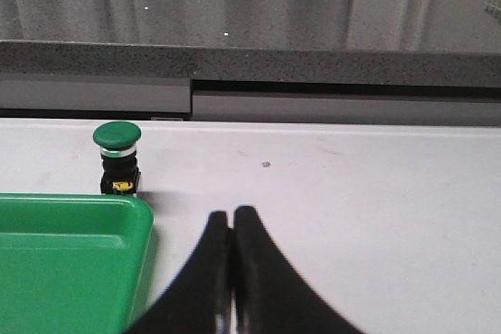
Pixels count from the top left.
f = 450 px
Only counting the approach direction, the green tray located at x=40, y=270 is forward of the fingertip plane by 0.180 metres.
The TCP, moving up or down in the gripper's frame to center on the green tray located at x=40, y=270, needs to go 0.154 metres down.
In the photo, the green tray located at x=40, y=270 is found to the left of the gripper.
